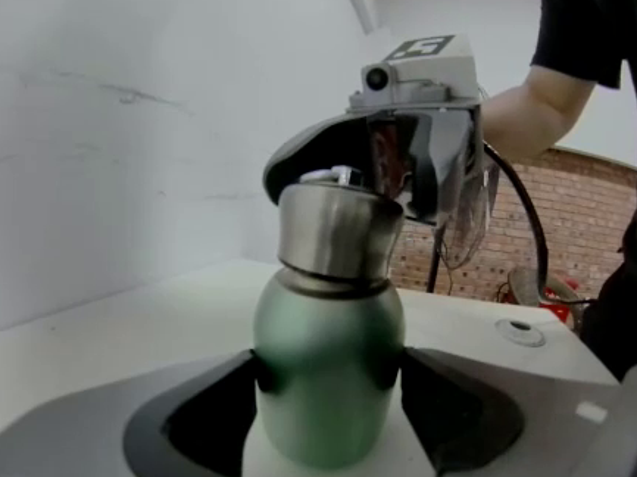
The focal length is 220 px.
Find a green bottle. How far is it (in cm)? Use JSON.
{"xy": [330, 315], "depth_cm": 8.5}
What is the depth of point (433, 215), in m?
0.072
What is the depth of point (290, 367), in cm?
8.8
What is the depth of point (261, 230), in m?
0.539
